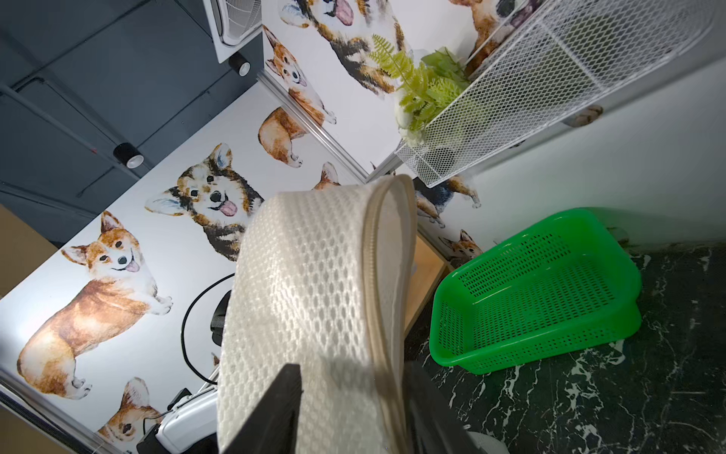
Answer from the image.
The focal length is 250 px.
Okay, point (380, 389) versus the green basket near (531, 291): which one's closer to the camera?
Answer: point (380, 389)
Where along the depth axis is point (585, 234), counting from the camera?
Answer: 0.500 meters
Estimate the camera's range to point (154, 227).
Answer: 0.759 meters
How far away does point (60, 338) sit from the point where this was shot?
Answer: 0.668 meters
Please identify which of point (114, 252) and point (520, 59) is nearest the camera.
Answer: point (520, 59)
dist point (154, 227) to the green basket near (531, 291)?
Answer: 1.031 meters
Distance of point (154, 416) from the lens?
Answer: 0.697 meters
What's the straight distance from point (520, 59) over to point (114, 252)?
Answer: 1.006 meters
